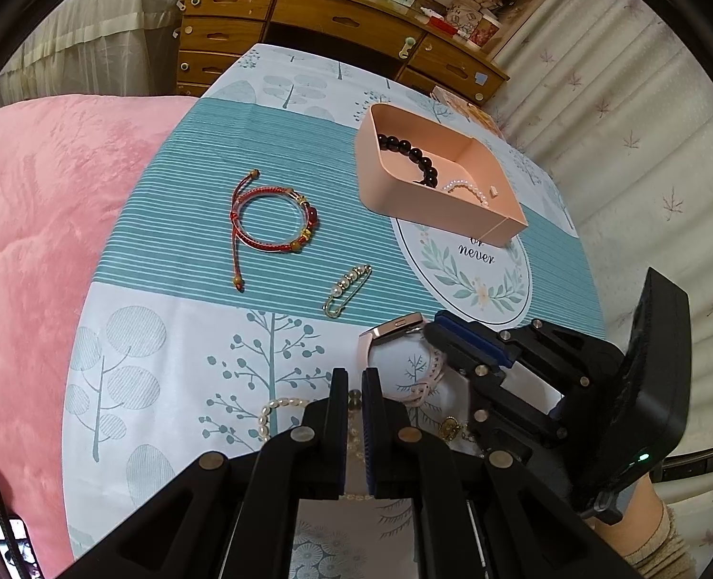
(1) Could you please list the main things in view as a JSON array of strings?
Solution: ["table with a patterned cloth", "open box", "black bead bracelet", "red cord bracelet", "pin with pearls", "watch-like band", "pearl strand", "black gripper", "wooden drawers", "curtain", "pink plush cover"]
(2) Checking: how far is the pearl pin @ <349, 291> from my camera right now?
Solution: about 21.1 centimeters
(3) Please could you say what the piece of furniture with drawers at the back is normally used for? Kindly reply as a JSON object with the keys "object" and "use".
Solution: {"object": "wooden furniture with drawers", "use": "storing household items"}
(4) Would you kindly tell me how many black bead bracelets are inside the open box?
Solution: Just one
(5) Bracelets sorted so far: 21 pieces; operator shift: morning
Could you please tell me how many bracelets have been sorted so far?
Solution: So far, 21 pieces have been sorted.
